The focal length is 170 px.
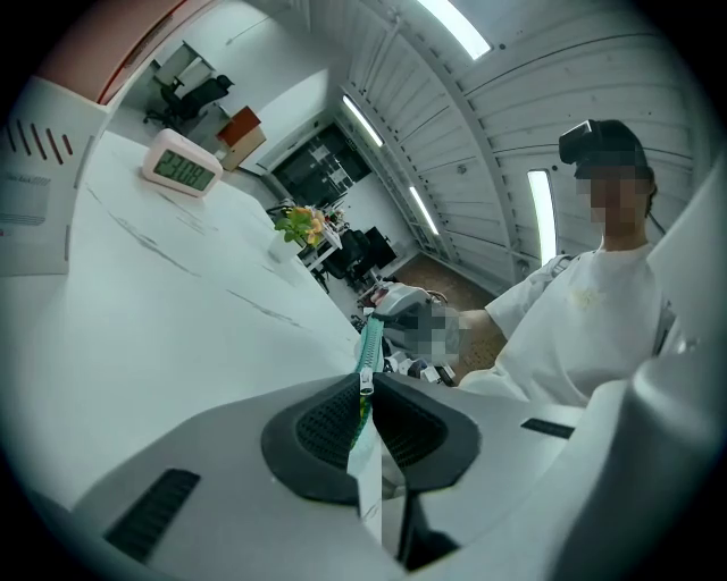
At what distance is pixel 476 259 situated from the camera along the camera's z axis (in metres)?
3.27

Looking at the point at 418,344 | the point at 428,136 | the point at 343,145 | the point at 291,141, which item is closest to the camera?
the point at 418,344

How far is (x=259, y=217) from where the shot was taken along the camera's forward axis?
44.3 cm

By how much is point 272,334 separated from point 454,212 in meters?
3.70

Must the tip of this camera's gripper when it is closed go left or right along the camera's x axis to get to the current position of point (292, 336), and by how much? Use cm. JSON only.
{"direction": "left", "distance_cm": 12.7}

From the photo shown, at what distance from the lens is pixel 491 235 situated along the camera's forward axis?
2491 mm

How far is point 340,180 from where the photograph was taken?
12.340ft

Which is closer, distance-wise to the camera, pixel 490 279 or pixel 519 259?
pixel 519 259

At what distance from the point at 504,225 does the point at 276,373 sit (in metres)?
2.76

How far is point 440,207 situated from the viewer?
3.29 metres

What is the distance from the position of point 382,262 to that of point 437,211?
5.724 ft

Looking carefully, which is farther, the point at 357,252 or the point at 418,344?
the point at 357,252

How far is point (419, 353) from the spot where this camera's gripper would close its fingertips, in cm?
17.5

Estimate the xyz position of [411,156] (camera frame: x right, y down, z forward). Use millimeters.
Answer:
(915, -2646, 2795)

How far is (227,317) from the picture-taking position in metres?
0.18

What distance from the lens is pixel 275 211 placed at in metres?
2.76

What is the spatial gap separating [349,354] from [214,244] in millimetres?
350

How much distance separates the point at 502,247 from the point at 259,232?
3.13 m

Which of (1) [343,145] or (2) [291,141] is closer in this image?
(2) [291,141]

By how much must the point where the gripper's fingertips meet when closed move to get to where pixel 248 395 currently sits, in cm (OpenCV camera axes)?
(-12.6, 5.3, 2.8)

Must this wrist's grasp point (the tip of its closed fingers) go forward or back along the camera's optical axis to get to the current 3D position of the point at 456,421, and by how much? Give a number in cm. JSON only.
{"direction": "back", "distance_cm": 6.2}

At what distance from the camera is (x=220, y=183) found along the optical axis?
1.090 ft

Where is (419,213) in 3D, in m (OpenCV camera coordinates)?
(1.327, -1.871, 3.860)

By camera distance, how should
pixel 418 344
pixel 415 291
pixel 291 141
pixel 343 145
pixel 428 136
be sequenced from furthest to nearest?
pixel 343 145 → pixel 291 141 → pixel 428 136 → pixel 418 344 → pixel 415 291

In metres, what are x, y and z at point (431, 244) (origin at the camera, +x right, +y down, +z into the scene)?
(1.648, -1.157, 4.051)

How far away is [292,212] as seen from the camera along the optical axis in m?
0.35

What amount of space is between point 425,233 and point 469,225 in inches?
47.86
